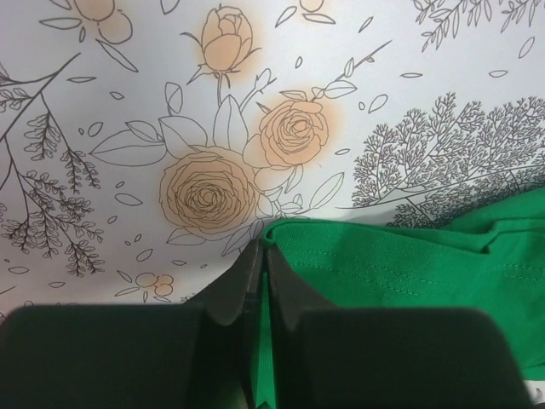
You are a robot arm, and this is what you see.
In this picture, how far from the camera is the green hem at (409, 273) in cm? Return JSON.
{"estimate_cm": 15.7}
How far away from the viewer does the spot at (75, 174) sit in cm? Return JSON.
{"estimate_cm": 11.8}
Estimate the camera's range to the spot at (532, 192). Answer in cm. Return JSON.
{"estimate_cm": 15.9}
What depth does the camera see the spot at (306, 83) at in cm? Return JSON.
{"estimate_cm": 11.6}
Measure how far the green hem at (409, 273) and the spot at (306, 83) are from each other. Answer in cm. Return JSON.
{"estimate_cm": 10.1}
what is distance of the spot at (47, 242) to the camera
Answer in cm. Return JSON.
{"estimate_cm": 13.0}
Can you tell how far the spot at (508, 233) is from the camera in cm? Return JSON.
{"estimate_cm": 16.0}
